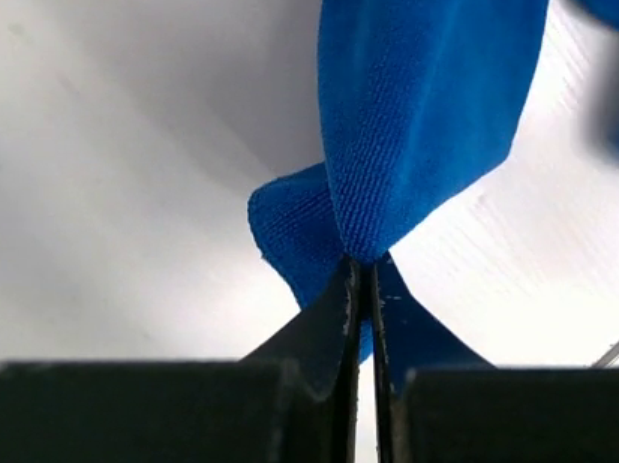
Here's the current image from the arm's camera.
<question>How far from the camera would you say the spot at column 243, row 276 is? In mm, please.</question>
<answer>279 millimetres</answer>
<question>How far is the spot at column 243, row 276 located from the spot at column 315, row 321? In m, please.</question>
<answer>0.184 metres</answer>
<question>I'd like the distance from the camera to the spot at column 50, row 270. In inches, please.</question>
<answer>10.6 inches</answer>
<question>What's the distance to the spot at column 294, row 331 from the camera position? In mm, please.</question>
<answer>94 millimetres</answer>
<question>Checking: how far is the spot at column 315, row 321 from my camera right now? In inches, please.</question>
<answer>3.9 inches</answer>
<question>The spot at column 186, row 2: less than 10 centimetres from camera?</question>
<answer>no</answer>
